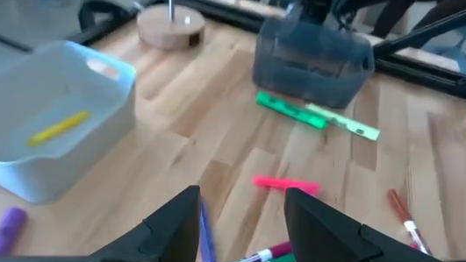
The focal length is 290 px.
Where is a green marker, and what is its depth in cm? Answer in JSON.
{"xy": [268, 101], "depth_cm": 47.2}
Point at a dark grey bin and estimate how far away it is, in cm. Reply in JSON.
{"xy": [314, 60], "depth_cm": 59.8}
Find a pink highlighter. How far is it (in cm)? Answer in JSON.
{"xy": [264, 181], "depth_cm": 36.6}
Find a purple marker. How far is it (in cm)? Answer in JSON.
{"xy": [10, 225], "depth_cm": 28.0}
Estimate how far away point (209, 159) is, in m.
0.387
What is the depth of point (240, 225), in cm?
32.6
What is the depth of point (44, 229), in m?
0.295
